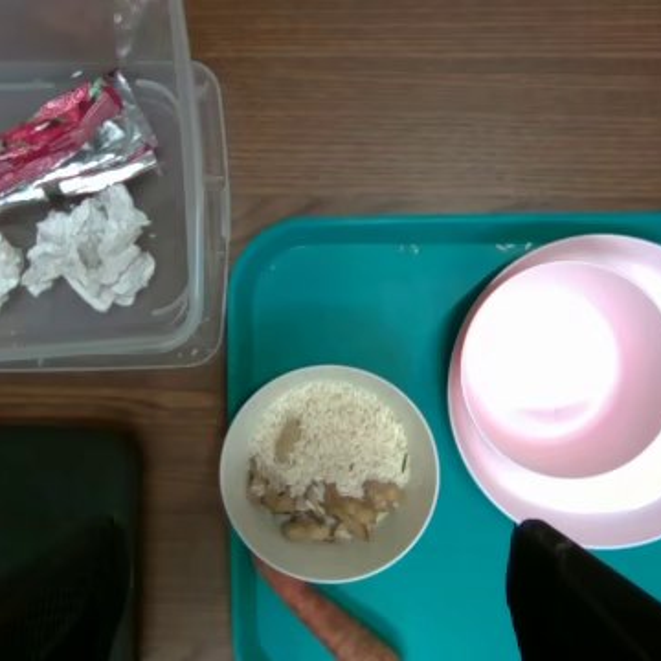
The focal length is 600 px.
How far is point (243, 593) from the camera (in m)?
0.361
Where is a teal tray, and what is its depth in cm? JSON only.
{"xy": [358, 287], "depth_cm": 37.2}
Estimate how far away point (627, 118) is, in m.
0.376
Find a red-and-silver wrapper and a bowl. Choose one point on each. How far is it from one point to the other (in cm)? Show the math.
Red-and-silver wrapper: pixel (81, 147), depth: about 33.6 cm
Bowl: pixel (346, 560), depth: about 33.9 cm
Gap in the image plane: about 27.8 cm
Depth gap = 33.9 - 33.6 = 0.3 cm
Total distance = sqrt(gap in the image plane^2 + depth gap^2) = sqrt(27.8^2 + 0.3^2) = 27.8 cm
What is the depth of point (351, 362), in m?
0.372
